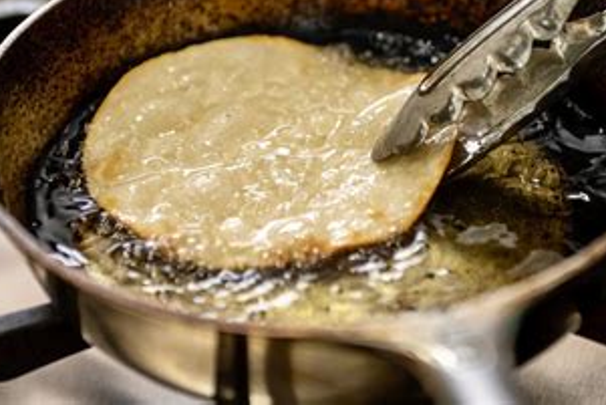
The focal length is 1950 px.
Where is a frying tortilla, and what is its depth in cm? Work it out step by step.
Position in the image: (256, 154)
Edge pixels: (87, 146), (449, 158)
Span in pixels = √((449 − 87)² + (158 − 146)²) = 362 px
Real span ≈ 14.0 cm
Depth = focal length × real span / span in pixels = 1950 × 14.0 / 362 = 75.4 cm
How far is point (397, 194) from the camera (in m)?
0.725
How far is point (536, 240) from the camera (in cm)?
72.2
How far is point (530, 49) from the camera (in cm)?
71.6
